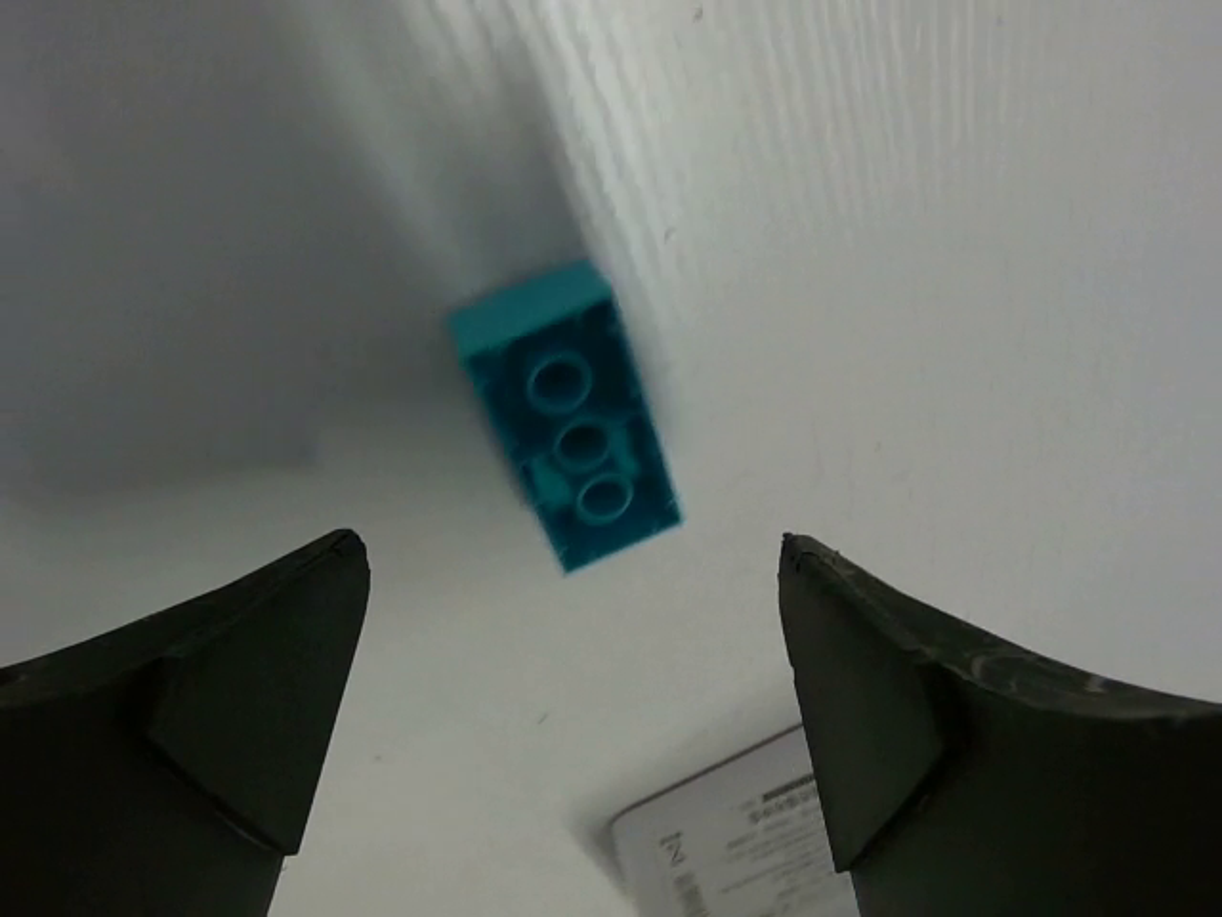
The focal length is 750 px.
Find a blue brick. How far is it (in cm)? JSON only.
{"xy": [541, 344], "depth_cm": 14.7}
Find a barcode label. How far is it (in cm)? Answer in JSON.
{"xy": [690, 883], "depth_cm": 26.0}
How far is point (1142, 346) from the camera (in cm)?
22.4
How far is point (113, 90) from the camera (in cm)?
12.0
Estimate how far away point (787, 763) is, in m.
0.281
